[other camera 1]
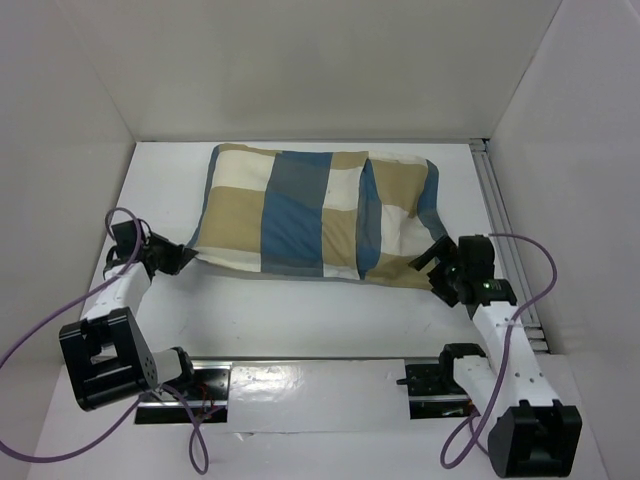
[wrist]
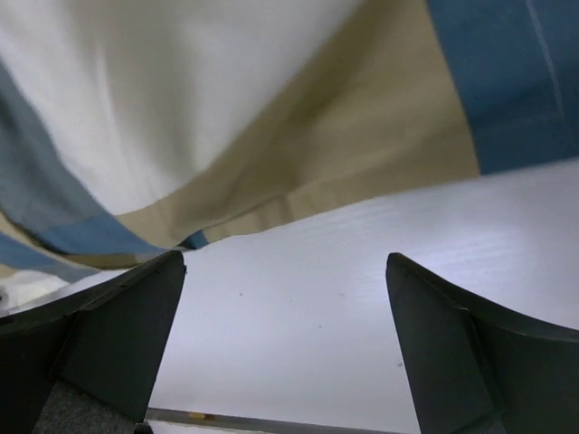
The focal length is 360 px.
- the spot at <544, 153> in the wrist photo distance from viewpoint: 16.3cm.
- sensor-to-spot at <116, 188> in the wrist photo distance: 17.8cm.
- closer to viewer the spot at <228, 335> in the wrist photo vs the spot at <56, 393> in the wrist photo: The spot at <56, 393> in the wrist photo.
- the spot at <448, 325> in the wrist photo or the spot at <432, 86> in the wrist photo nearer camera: The spot at <448, 325> in the wrist photo.
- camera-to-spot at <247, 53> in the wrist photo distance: 16.0cm.
